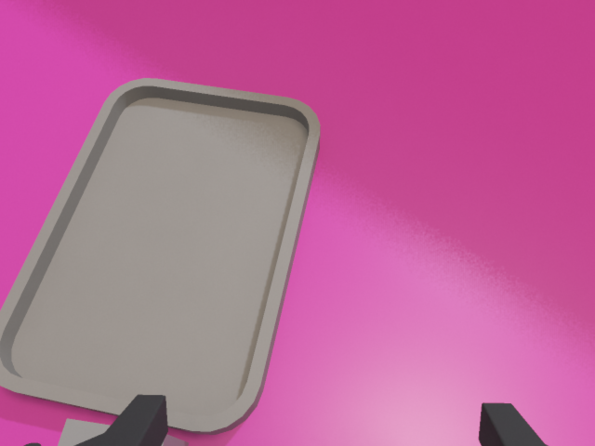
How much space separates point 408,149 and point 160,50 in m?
0.194

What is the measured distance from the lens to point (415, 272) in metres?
0.285

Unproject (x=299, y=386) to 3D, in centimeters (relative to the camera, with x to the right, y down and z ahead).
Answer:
(0.1, 8.3, 25.9)

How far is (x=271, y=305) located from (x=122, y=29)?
252 millimetres

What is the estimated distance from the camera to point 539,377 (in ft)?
0.840

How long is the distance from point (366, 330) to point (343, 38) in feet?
0.714

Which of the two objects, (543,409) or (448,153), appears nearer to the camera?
(543,409)

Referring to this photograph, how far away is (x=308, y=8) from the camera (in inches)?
15.30

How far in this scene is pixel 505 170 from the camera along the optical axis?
1.032ft

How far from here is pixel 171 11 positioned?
39.2 cm

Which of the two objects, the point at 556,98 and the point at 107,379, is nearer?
the point at 107,379

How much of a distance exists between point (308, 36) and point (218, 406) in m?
0.263

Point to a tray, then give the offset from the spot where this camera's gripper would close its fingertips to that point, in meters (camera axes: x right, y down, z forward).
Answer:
(164,256), offset (-0.082, -0.031, 0.161)

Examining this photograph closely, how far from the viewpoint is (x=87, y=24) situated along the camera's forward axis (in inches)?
15.29

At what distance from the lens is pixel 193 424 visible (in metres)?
0.238

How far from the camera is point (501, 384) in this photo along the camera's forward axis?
0.255 metres

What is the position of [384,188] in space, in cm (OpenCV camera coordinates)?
(5.3, -2.1, 31.2)
